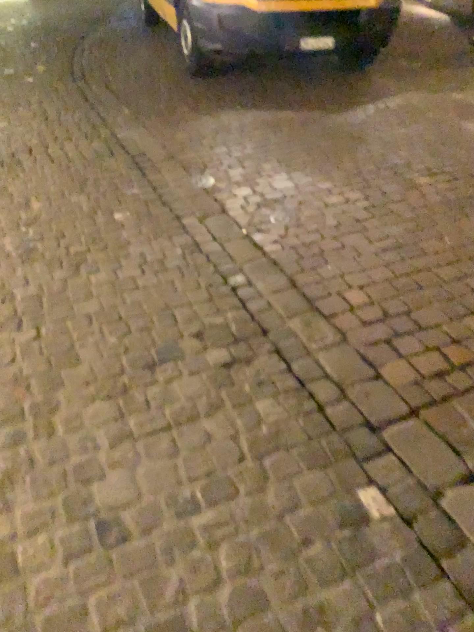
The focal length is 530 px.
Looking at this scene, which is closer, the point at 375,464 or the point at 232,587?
the point at 232,587

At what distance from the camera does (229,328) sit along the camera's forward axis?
6.68 ft

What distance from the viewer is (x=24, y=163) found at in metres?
3.56

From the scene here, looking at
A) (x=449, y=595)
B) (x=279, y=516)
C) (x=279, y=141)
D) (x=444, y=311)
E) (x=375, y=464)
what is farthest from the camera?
(x=279, y=141)

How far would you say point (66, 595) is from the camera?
1195 mm

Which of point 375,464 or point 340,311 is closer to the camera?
point 375,464

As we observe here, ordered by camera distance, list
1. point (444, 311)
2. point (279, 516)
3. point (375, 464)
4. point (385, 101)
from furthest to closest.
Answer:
point (385, 101), point (444, 311), point (375, 464), point (279, 516)

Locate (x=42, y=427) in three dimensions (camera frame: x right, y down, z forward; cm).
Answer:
(-59, 36, 162)

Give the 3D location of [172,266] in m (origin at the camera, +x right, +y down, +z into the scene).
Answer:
(-0.29, -0.19, 2.42)

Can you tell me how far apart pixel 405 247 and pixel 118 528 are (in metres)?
1.81

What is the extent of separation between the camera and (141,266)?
2.42 metres

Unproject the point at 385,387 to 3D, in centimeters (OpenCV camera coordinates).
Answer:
(50, 26, 176)

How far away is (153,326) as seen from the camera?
2.04 meters

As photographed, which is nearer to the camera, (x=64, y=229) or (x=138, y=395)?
(x=138, y=395)

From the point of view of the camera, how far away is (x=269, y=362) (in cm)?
187

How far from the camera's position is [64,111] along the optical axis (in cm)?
465

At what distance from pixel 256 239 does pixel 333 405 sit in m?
1.14

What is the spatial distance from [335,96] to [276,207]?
2464 millimetres

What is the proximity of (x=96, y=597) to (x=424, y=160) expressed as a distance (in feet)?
10.3

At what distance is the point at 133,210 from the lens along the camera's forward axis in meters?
2.94

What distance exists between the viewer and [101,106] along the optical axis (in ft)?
15.7

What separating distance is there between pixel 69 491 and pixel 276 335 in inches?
36.2

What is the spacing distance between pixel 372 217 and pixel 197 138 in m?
1.73
